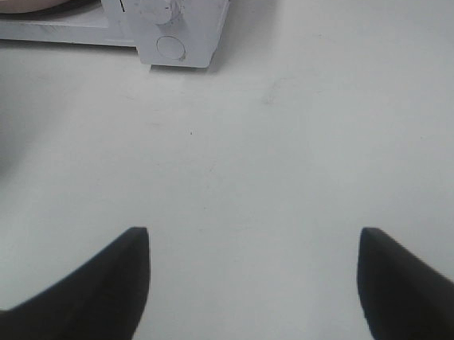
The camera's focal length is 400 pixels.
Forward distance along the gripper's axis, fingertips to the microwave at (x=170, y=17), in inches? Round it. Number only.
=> 15
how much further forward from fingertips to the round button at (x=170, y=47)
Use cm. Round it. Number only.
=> 41
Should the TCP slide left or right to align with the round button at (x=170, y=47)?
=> left
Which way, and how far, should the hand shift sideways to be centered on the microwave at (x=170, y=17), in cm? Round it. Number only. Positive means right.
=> -9
